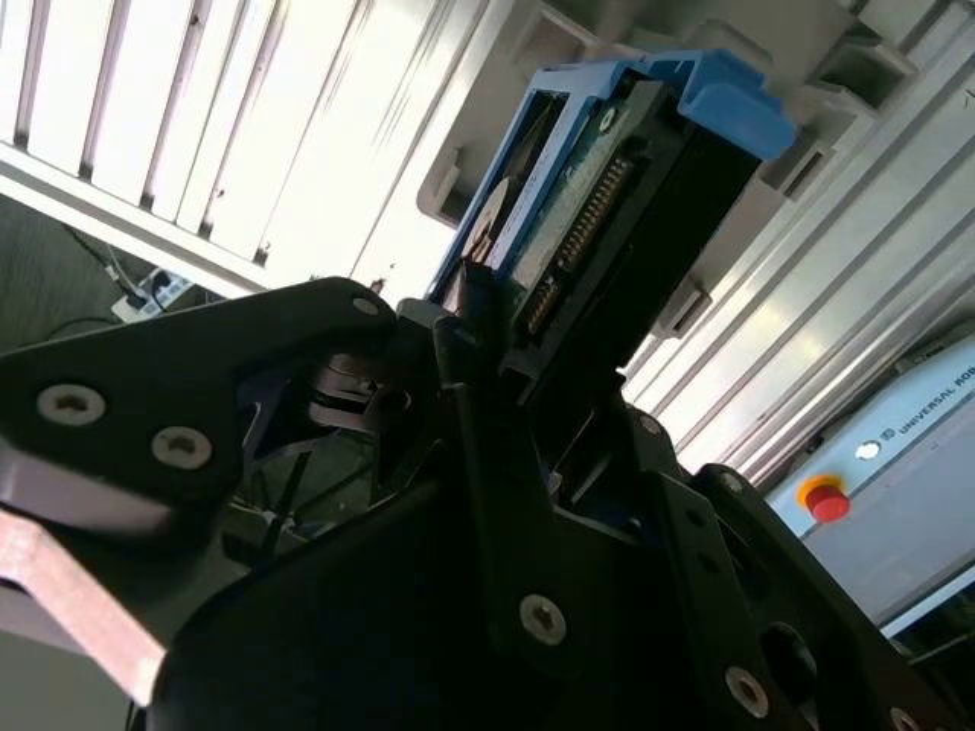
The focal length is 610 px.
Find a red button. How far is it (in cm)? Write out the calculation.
Pixel: (827, 501)
Edge pixels: (815, 488), (840, 518)
Size in pixels = sqrt((840 - 815)^2 + (518 - 488)^2) = 39 px
Real size ≈ 3.0 cm
Depth = focal length * real size / size in pixels = 610 * 3.0 / 39 = 46.9 cm
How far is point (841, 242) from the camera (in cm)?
40.7
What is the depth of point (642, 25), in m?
0.334
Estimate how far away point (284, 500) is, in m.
1.273
